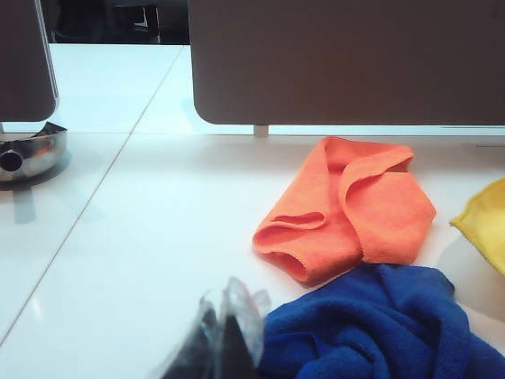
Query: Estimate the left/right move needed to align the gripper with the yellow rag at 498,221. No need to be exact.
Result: 21 centimetres to the right
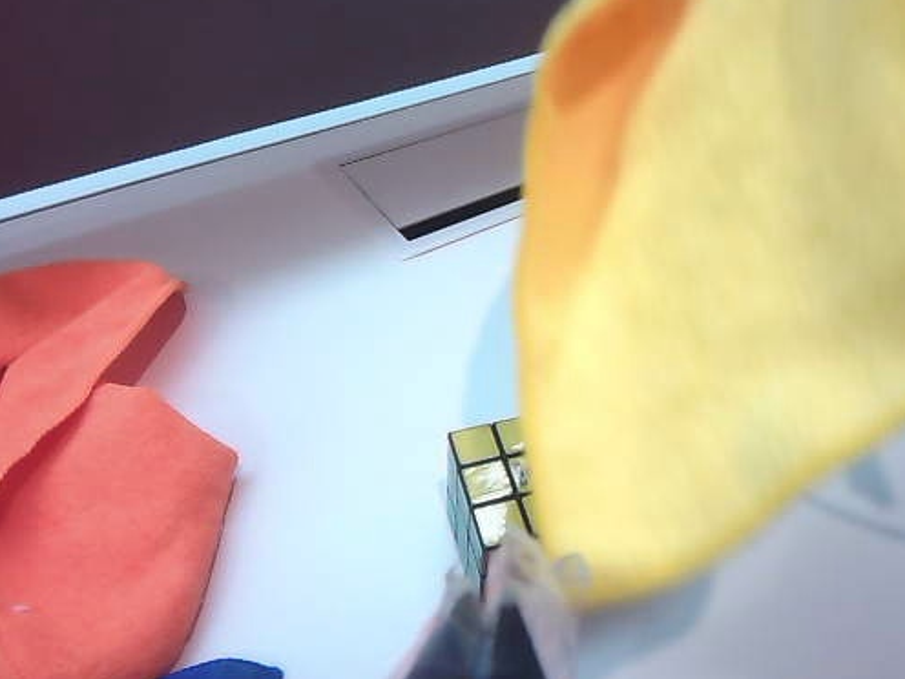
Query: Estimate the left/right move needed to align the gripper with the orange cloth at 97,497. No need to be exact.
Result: 18 centimetres to the left
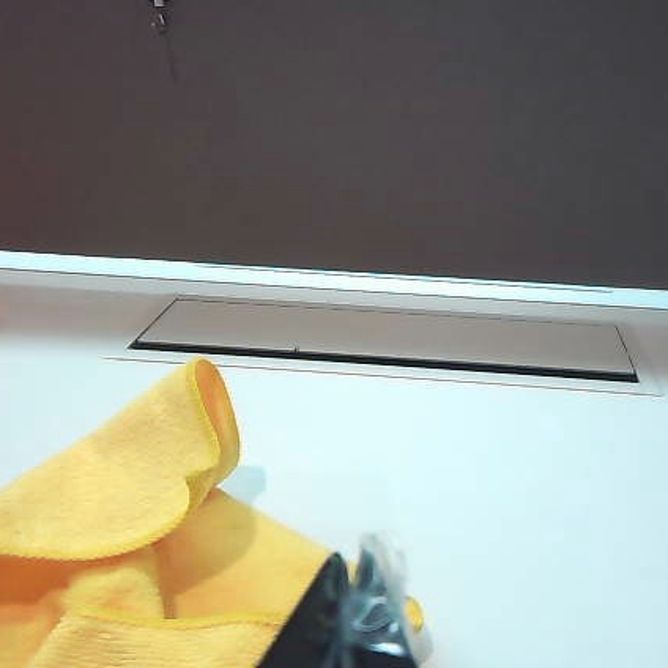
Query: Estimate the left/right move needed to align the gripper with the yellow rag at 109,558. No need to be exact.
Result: 12 centimetres to the left
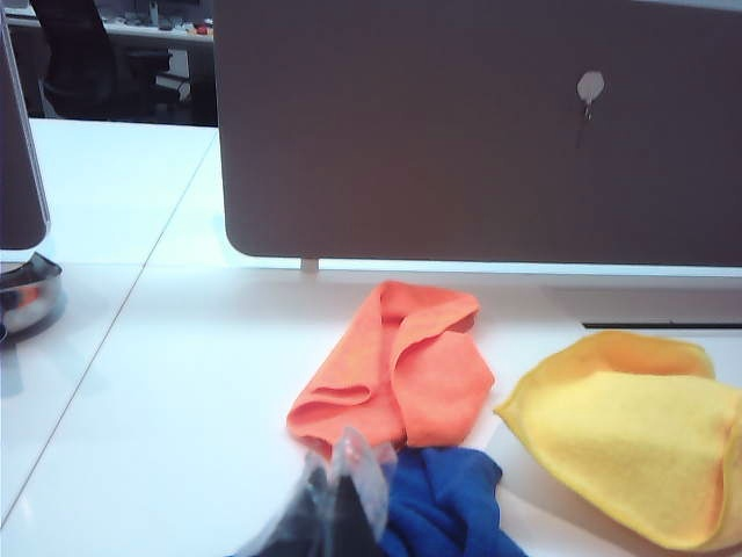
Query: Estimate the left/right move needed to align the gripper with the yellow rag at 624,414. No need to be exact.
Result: 19 centimetres to the right
